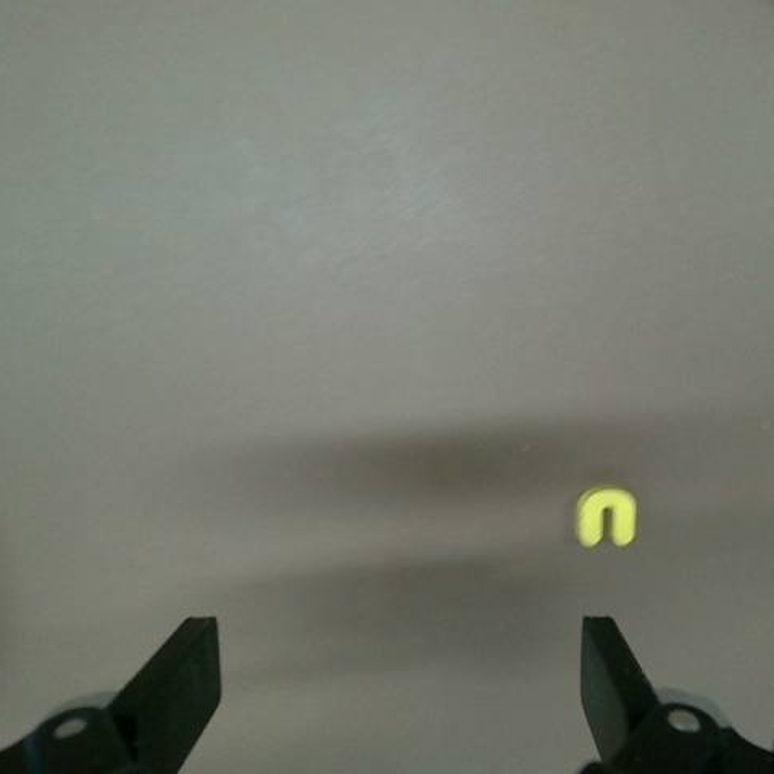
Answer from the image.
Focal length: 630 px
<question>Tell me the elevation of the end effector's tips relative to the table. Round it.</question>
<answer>Approximately 10 cm</answer>
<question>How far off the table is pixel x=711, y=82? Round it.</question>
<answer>Approximately 0 cm</answer>
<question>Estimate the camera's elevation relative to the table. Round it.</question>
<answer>Approximately 26 cm</answer>
